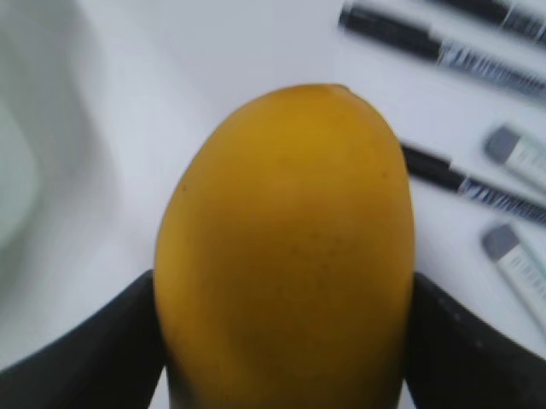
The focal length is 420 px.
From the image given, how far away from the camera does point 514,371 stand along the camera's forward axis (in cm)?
7.1

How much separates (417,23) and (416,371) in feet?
0.534

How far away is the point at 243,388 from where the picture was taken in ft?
0.271

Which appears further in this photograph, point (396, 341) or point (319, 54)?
point (319, 54)

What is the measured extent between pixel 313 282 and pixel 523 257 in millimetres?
164

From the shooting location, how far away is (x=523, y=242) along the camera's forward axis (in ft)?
0.662

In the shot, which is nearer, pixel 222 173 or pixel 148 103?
pixel 222 173

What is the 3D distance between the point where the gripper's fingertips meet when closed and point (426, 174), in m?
0.111

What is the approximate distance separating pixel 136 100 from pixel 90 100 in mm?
21

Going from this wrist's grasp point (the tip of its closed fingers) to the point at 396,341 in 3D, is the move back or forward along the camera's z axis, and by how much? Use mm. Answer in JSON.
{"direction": "back", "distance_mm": 28}

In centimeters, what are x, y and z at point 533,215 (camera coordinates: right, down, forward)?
(12.3, 1.2, 20.0)

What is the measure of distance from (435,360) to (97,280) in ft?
0.517

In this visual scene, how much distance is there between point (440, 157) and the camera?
0.203 metres

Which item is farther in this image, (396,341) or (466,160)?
(466,160)

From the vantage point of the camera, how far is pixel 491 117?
0.204m

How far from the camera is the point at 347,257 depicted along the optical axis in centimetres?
8.2

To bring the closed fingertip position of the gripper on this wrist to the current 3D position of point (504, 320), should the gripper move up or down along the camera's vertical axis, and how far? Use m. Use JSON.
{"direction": "down", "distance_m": 0.031}

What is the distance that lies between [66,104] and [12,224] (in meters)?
0.062

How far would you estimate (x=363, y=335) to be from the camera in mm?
84

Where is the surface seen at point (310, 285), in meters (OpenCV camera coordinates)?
(0.007, 0.018, 0.080)

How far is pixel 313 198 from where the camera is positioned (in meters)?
0.083

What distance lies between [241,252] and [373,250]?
1.04 inches

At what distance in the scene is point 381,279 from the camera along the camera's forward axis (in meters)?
0.086

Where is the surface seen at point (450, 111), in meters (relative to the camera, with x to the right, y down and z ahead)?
(0.085, -0.038, 0.204)

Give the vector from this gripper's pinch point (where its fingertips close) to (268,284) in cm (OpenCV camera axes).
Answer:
(-0.3, -1.4, -4.0)
